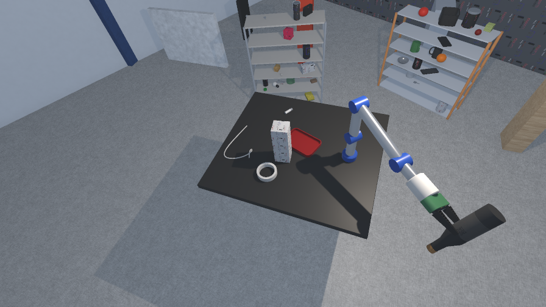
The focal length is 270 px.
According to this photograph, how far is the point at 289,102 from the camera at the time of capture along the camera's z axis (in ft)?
5.294

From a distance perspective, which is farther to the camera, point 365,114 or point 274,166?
point 274,166

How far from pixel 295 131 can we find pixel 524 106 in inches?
77.36

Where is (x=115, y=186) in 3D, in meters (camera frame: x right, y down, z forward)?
(-1.419, 0.294, 2.459)

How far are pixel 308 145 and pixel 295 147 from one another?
66 mm

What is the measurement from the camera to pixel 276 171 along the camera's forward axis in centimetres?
128.7

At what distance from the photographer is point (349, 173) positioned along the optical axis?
4.159ft

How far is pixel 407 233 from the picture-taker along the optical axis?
76.54 inches

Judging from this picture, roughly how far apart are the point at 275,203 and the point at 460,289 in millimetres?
1402

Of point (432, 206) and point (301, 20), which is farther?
point (301, 20)

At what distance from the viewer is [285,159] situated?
4.339 ft

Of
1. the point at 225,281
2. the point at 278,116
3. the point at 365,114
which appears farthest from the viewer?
the point at 225,281

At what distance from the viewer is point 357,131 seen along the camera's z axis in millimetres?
1156

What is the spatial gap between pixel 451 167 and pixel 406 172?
64.70 inches

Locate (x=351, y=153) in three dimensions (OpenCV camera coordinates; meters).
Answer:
(0.369, 0.001, 1.275)

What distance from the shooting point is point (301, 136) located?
1436 mm

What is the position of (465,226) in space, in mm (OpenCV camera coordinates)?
(564, 214, 800)

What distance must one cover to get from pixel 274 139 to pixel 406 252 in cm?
133.4

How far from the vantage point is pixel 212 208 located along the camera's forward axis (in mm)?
2221

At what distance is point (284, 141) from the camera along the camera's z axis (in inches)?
47.96

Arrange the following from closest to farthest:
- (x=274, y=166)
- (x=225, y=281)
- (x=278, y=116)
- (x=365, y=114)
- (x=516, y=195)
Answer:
(x=365, y=114) → (x=274, y=166) → (x=278, y=116) → (x=225, y=281) → (x=516, y=195)

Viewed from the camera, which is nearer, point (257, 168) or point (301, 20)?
point (257, 168)

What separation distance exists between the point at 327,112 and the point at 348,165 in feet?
1.218
